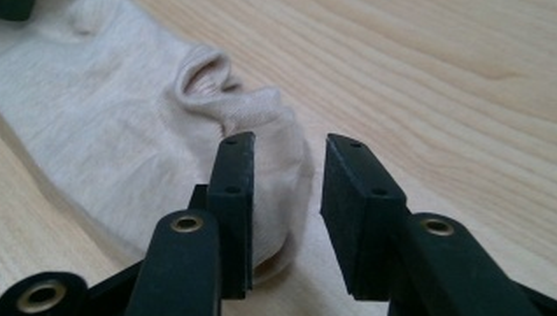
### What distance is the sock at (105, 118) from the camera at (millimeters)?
Close to 135 mm.

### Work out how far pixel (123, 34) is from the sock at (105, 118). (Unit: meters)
Roughly 0.045 m in a straight line.

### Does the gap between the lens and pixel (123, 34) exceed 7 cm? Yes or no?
yes

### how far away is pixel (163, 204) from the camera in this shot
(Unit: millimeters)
Looks like 115 mm.

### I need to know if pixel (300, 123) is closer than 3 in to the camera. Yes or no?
no

